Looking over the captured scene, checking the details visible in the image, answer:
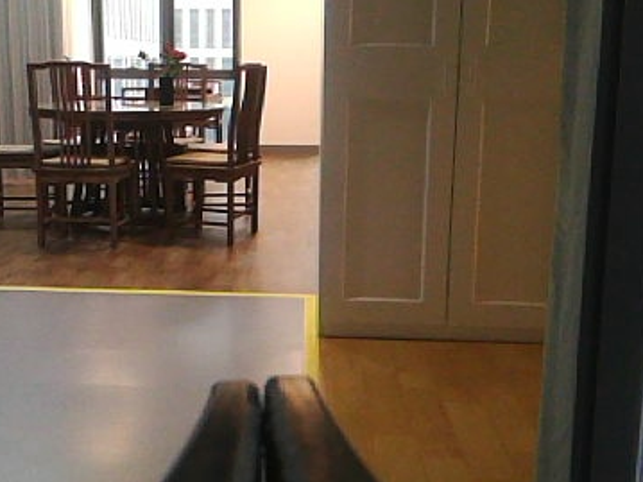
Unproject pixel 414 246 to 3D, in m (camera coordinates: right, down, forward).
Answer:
(0.371, 0.021, 3.579)

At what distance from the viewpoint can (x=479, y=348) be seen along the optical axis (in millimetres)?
3525

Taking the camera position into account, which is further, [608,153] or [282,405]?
[608,153]

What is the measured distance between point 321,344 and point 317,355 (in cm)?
14.1

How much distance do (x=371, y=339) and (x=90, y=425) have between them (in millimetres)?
1299

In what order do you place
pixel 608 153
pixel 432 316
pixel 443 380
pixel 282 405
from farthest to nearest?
pixel 432 316 > pixel 443 380 > pixel 608 153 > pixel 282 405

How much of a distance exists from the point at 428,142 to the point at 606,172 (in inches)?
112.40

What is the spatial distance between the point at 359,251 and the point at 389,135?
0.49 m

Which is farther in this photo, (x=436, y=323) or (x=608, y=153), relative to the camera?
(x=436, y=323)

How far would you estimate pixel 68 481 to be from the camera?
235.7 centimetres

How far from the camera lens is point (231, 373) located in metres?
3.15

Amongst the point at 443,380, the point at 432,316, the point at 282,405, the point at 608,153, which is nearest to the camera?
the point at 282,405

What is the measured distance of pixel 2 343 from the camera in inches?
135.28

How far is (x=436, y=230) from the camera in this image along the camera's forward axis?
3558mm

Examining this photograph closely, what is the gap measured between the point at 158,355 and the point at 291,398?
3.30 metres

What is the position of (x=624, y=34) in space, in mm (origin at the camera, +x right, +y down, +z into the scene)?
(204, -140, 614)

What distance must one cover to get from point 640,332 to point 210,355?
2805 mm

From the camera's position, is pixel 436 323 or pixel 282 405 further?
pixel 436 323

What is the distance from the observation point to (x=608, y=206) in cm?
64.6

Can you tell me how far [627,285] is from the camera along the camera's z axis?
638 mm

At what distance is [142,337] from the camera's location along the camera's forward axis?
3.54 meters

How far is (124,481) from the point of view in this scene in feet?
7.75

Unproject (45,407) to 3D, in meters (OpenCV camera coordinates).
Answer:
(-0.896, 0.542, 2.844)
